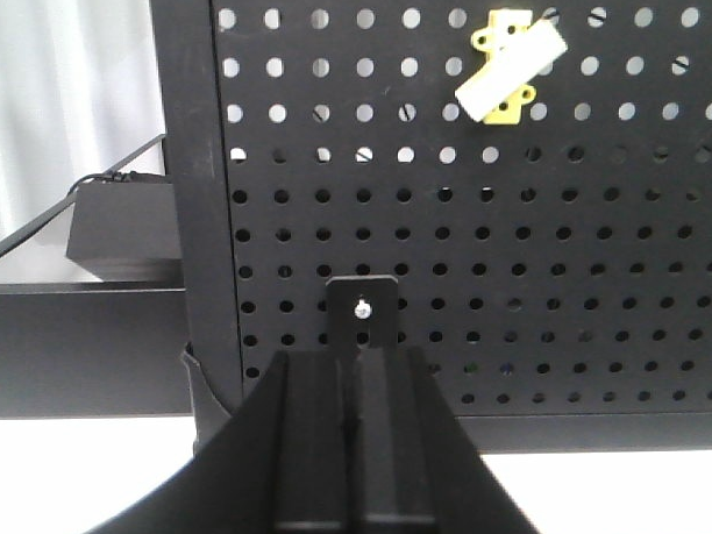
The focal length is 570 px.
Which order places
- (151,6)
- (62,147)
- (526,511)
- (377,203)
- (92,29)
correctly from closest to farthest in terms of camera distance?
1. (151,6)
2. (377,203)
3. (526,511)
4. (92,29)
5. (62,147)

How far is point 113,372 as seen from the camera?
0.28 m

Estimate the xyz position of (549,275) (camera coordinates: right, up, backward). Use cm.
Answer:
(7.8, -0.3, -23.5)

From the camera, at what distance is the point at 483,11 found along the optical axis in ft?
0.64

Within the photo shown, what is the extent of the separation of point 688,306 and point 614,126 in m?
0.09

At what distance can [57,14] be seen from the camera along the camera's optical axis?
0.83 metres

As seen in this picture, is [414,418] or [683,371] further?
[683,371]

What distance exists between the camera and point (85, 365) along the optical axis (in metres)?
0.28

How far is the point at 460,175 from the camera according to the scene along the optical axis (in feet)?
0.71

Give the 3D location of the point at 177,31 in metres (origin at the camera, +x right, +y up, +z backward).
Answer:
(-0.061, 0.080, -0.193)

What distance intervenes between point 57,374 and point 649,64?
29.0 cm

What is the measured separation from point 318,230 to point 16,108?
2.832 feet

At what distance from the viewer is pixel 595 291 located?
23.9cm

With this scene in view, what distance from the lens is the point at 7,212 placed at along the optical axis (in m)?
0.92

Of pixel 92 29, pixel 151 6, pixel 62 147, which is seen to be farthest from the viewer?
pixel 62 147

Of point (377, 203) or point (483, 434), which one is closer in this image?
point (377, 203)

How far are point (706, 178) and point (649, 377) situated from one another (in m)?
0.09

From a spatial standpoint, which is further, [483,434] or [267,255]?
[483,434]

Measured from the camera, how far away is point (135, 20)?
86.6 cm

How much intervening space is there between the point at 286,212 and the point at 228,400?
0.09 metres

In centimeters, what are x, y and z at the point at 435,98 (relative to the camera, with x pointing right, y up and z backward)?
(2.9, 6.1, -20.5)

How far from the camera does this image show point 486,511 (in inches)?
2.66

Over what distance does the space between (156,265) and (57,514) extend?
11.6cm
